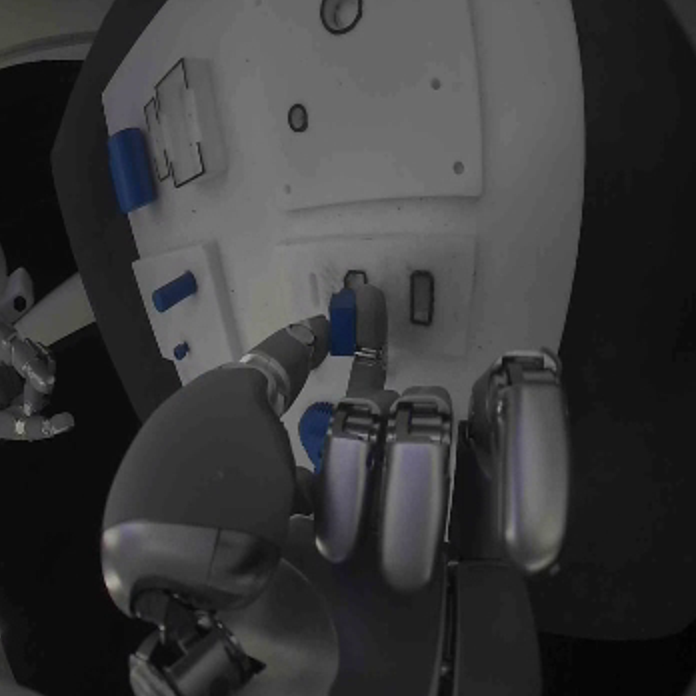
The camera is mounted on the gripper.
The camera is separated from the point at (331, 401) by 8.5 in.
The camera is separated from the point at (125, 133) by 6.1 in.
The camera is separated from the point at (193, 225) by 7.8 in.
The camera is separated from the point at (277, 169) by 5.6 in.
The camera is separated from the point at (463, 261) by 4.8 in.
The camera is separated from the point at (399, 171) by 4.6 in.
